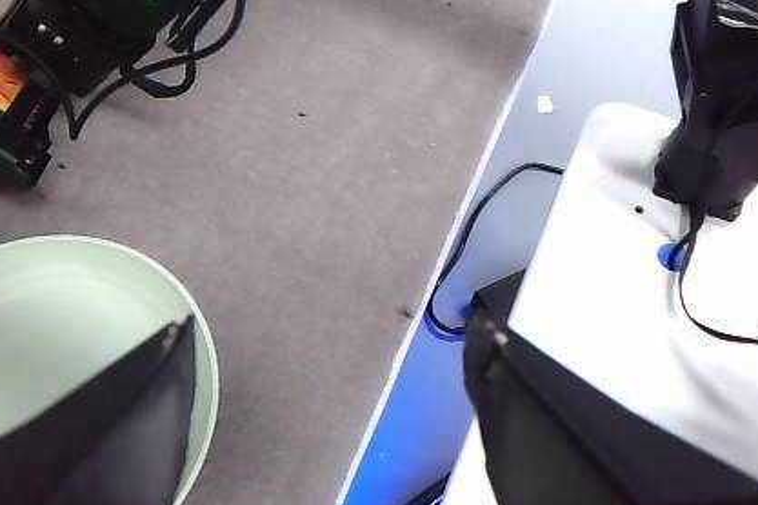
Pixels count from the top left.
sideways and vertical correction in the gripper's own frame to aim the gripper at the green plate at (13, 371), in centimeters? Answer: Left by 18.7 centimeters / down by 20.6 centimeters.
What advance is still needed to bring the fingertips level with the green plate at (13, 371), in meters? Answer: Roughly 0.307 meters.
